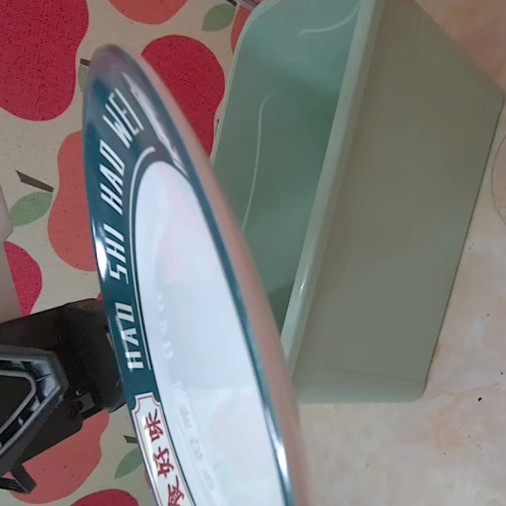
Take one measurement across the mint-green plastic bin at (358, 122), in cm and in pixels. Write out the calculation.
Real span ≈ 29.1 cm
Edge pixels: (216, 135), (474, 203)
Apparent span = √((474 - 216)² + (203 - 135)²) = 267 px
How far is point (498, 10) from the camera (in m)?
0.467
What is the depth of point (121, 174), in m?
0.157
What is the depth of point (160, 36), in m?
0.678
